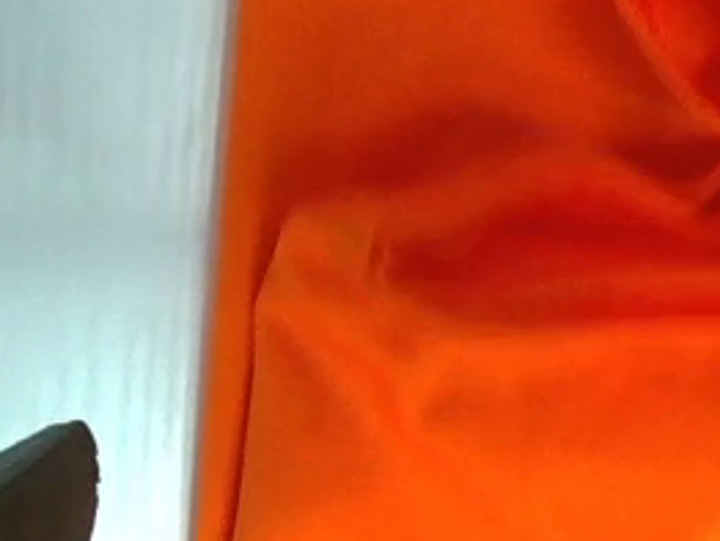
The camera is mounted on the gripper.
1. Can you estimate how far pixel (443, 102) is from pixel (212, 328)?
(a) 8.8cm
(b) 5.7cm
b
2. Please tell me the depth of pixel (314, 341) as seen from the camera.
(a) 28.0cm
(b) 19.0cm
b
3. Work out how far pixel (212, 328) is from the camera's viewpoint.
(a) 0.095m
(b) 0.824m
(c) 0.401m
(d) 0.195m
d
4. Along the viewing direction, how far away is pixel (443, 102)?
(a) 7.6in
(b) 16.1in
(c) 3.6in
a
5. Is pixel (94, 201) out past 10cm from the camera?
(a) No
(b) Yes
b
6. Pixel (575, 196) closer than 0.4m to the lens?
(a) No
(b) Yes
b
